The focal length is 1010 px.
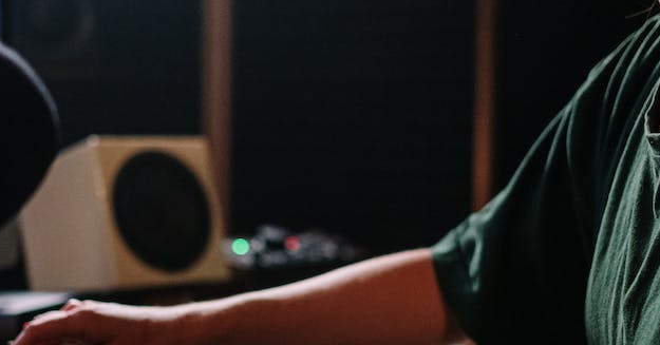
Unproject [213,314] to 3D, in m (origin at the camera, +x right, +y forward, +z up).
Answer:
(-0.12, 1.05, -0.15)

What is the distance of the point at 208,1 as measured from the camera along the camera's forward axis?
2.50 meters

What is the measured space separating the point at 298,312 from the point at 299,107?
4.72 ft

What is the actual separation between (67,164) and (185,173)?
0.21 m

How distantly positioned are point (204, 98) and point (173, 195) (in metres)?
0.83

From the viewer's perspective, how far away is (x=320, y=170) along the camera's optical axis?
8.17 ft

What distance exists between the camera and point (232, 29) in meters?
2.52

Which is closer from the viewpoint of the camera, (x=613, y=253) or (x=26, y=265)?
(x=613, y=253)

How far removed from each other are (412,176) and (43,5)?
3.19ft

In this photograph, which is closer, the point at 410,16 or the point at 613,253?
the point at 613,253

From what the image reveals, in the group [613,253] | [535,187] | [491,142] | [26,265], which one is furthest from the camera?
[491,142]

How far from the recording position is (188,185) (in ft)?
5.71

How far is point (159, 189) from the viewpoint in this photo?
1698 millimetres

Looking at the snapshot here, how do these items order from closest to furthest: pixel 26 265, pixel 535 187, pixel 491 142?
pixel 535 187 → pixel 26 265 → pixel 491 142

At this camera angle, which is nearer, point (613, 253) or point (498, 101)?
point (613, 253)

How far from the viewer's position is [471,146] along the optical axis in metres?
2.37

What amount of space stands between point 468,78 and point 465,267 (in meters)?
1.29

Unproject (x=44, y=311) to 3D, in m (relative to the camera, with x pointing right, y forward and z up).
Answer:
(-0.36, 1.26, -0.18)

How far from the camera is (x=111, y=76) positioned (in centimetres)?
238

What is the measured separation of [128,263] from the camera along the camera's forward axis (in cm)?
160

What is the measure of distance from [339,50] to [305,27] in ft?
0.33

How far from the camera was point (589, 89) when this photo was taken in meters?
1.12

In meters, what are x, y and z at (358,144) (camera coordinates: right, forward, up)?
(0.07, 2.47, 0.07)
